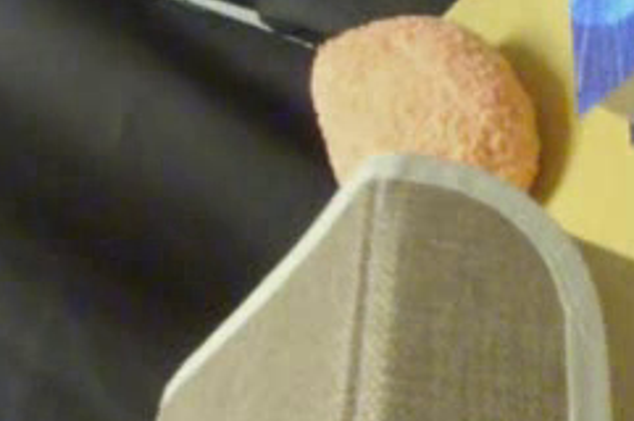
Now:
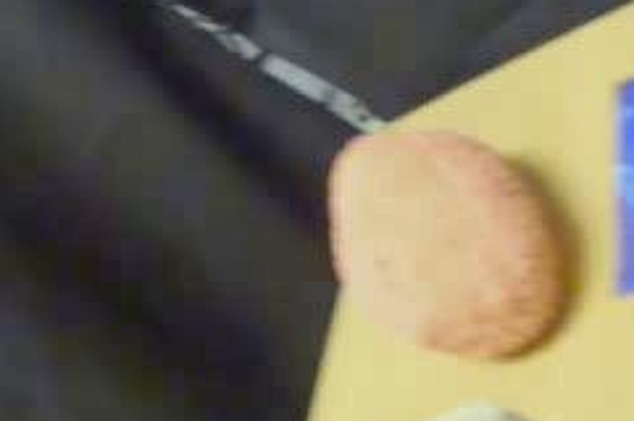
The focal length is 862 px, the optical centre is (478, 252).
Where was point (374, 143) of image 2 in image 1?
[339, 42]
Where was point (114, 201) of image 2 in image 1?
[145, 180]
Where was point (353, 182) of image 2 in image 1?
[323, 84]
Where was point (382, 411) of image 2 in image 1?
hidden
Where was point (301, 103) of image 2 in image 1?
hidden
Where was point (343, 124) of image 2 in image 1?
hidden
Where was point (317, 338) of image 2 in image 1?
hidden
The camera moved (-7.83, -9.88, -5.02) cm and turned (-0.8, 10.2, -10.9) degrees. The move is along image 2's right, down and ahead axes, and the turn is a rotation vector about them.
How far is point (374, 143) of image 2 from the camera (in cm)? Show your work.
Same point in image 1: (339, 42)
Lens distortion: too large to triangulate
Estimated depth ≈ 54.8 cm
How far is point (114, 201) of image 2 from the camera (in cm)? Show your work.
Same point in image 1: (145, 180)
Lens distortion: too large to triangulate
Estimated depth ≈ 71.7 cm
